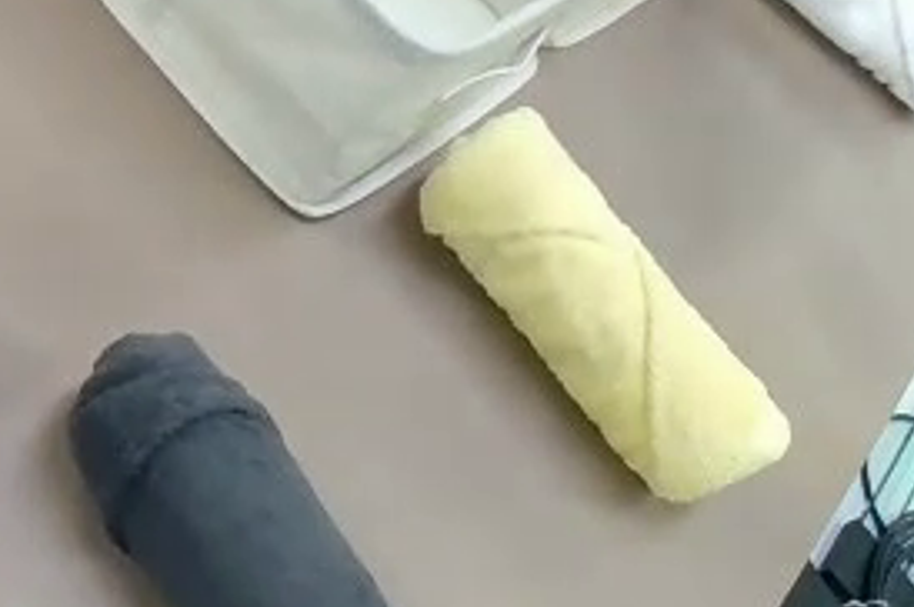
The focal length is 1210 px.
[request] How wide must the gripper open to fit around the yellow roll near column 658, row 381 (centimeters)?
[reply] 7.3 cm or so.
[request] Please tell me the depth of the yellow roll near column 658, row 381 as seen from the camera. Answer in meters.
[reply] It's roughly 0.589 m from the lens.
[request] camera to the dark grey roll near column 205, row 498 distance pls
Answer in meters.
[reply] It's 0.443 m away.
